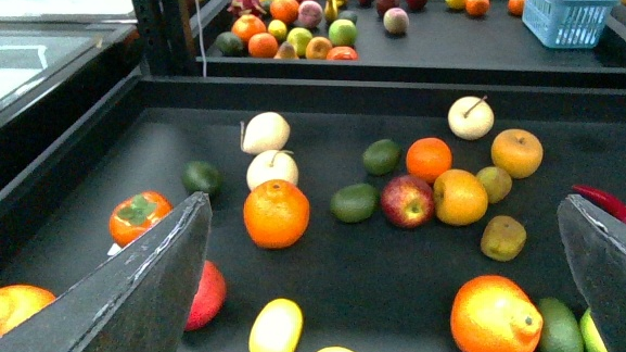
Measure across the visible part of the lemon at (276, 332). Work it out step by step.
Physical span: about 6.1 cm
Edge pixels: (250, 332), (302, 332)
Apparent span = 302 - 250 = 52 px
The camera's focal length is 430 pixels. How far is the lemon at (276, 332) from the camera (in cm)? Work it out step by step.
Depth = focal length * physical span / apparent span = 430 * 6.1 / 52 = 50.4 cm
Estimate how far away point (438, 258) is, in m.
0.634
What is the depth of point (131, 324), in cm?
7.0
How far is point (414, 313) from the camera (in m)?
0.561
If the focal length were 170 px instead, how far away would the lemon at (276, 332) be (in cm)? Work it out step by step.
Depth = focal length * physical span / apparent span = 170 * 6.1 / 52 = 19.9 cm
